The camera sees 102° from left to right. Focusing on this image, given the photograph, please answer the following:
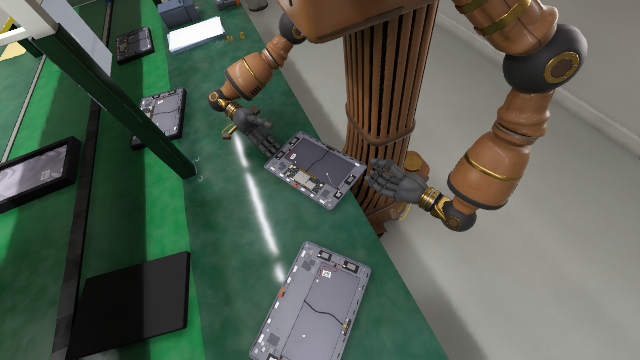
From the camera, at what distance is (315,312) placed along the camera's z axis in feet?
2.063

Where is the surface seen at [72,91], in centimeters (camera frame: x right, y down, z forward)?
(-127.5, -45.6, 134.8)

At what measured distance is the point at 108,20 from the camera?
5.764 ft

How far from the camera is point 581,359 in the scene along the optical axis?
1.083 meters

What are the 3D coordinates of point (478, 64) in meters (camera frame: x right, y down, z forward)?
(1.290, -0.940, 2.129)

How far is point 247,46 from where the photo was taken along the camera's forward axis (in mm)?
1336

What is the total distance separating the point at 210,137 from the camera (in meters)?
1.013

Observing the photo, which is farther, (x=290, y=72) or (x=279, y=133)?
(x=290, y=72)

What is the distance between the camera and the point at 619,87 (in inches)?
57.85

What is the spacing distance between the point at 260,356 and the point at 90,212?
0.777 m

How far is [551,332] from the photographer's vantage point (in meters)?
1.144

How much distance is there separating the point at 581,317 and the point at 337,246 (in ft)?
4.165

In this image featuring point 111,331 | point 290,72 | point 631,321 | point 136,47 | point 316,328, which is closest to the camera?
point 316,328

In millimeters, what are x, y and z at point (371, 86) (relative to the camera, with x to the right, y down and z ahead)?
(156, -283, 793)

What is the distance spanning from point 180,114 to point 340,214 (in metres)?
0.806

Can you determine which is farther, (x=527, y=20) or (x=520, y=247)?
(x=520, y=247)

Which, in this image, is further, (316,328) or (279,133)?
(279,133)

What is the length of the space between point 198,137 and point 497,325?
1.530m

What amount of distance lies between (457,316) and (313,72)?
2.115 m

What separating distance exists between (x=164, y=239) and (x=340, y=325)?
579mm

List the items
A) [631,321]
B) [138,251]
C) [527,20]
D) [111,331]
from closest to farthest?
[527,20], [111,331], [138,251], [631,321]

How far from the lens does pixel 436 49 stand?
7.583ft

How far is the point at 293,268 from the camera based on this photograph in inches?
27.17
